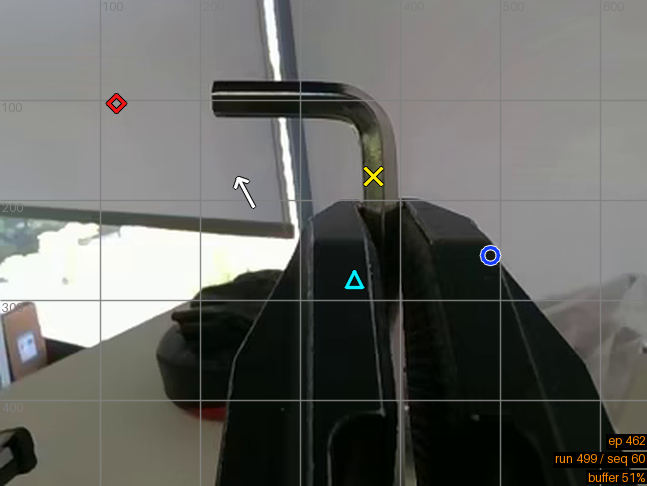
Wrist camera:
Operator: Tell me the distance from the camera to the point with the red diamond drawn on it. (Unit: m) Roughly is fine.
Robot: 1.02 m
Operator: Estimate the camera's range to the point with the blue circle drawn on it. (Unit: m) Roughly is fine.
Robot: 0.08 m
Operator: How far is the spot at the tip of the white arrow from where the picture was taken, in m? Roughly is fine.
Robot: 0.95 m
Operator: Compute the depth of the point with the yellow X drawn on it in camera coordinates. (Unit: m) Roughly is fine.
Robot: 0.09 m
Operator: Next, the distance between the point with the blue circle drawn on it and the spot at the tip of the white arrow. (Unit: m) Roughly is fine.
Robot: 0.89 m
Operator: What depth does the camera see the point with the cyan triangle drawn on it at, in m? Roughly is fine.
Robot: 0.07 m
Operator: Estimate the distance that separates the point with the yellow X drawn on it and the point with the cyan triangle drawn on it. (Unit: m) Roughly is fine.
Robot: 0.02 m
